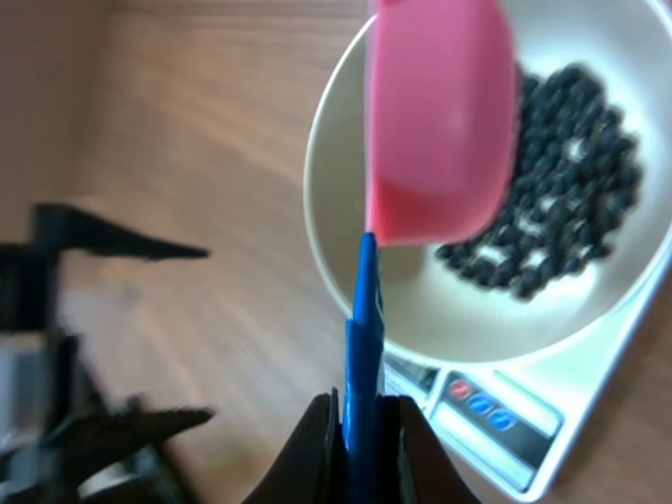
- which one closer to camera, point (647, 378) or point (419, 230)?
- Point (419, 230)
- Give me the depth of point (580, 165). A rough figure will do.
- 0.20m
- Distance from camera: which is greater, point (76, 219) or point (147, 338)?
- Point (147, 338)
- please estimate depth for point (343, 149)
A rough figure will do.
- 0.24m
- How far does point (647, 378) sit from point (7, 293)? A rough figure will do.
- 0.31m
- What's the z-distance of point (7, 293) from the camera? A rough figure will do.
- 0.22m
